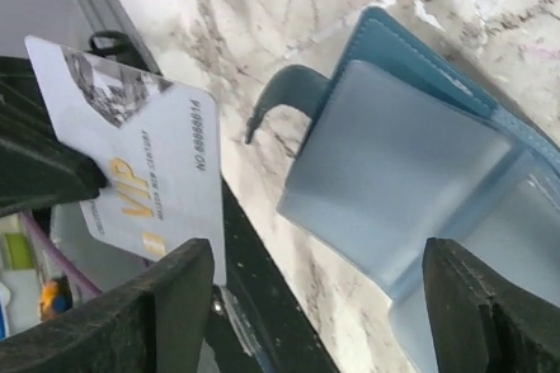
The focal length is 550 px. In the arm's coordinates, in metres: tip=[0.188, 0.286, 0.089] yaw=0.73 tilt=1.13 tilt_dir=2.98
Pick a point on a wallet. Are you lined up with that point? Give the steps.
Wallet: at (424, 164)
Where the gripper would land, going straight down: (478, 221)
Offset right in the picture: about -0.017 m
Offset up in the picture: about 0.020 m
Picture right, in the arm's axes = (cos(yaw), sin(yaw)) = (cos(0.73), sin(0.73)) = (0.745, 0.667)
Picture up, in the arm's axes = (-sin(yaw), cos(yaw)) = (-0.667, 0.745)
Move = offset right * picture right + offset up * picture up = -0.017 * (0.745, 0.667) + 0.020 * (-0.667, 0.745) = (-0.026, 0.004) m
Target = tip + move = (0.188, 0.286) + (-0.026, 0.004) = (0.162, 0.290) m
Distance to move = sqrt((-0.026)^2 + 0.004^2) = 0.026 m
Lined up (within 0.02 m)? 0.026 >= 0.02, so no
